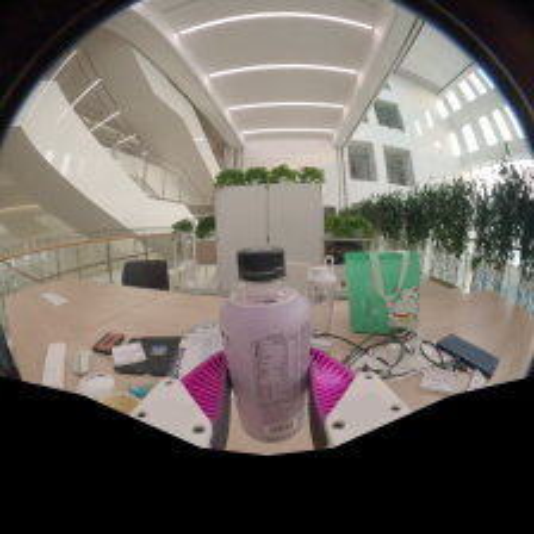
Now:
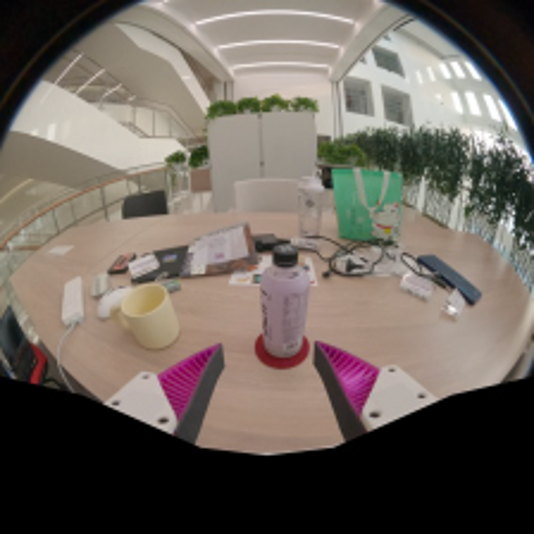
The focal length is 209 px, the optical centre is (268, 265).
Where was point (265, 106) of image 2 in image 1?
[273, 177]
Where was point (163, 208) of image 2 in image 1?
[163, 282]
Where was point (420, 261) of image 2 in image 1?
[439, 346]
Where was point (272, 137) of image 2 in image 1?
[279, 211]
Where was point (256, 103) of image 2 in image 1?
[264, 174]
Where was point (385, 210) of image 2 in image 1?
[403, 298]
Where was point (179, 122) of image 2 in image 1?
[190, 188]
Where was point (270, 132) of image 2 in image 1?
[277, 205]
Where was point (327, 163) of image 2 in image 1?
[334, 237]
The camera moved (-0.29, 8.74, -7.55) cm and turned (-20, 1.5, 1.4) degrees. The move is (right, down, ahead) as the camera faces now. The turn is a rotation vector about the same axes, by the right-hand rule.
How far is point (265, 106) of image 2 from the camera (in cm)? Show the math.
Same point in image 1: (273, 177)
Lens distortion: too large to triangulate
Depth ~ 234.8 cm
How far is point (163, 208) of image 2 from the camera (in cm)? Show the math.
Same point in image 1: (163, 282)
Lens distortion: too large to triangulate
Depth ~ 145.9 cm
